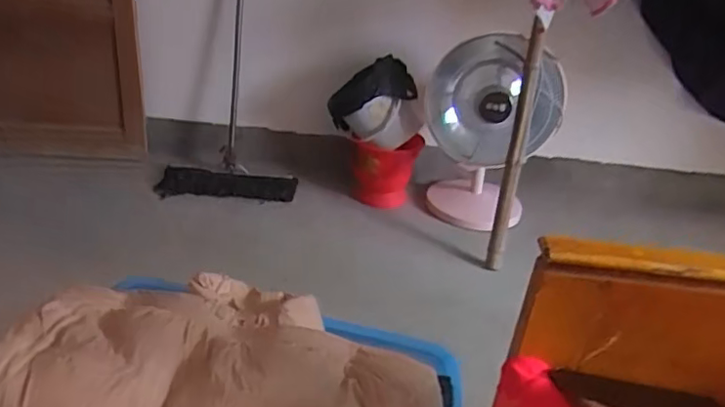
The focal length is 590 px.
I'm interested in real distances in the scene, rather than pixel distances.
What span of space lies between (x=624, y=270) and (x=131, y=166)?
1.87m

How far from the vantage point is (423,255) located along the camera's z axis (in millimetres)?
1836

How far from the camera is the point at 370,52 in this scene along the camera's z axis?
2233mm

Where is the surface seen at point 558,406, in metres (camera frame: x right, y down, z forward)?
(0.172, 0.180, 0.540)

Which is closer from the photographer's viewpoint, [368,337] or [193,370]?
[193,370]

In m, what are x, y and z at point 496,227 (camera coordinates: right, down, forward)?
(0.372, 0.070, 1.716)

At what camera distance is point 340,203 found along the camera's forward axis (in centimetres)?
213.5

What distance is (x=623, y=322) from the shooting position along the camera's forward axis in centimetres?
56.8

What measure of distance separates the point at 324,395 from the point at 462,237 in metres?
1.33

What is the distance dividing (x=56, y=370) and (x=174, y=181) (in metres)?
1.50

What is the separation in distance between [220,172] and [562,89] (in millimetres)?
1181

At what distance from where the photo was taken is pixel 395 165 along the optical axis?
2038 mm

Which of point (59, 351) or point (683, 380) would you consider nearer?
point (683, 380)

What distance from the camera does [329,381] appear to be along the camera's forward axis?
0.73 meters

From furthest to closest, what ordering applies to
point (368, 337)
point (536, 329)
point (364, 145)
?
point (364, 145)
point (368, 337)
point (536, 329)

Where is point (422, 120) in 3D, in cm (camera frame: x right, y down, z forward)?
(19.1, -27.0, 198.3)

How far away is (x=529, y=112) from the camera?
1658 millimetres

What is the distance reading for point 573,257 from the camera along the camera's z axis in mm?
546

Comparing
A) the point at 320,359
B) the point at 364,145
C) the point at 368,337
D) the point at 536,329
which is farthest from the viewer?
the point at 364,145

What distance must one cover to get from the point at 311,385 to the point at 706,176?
2.02 meters

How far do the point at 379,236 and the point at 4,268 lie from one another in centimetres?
125.7

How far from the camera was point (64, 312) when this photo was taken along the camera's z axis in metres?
0.77

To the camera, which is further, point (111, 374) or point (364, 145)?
point (364, 145)
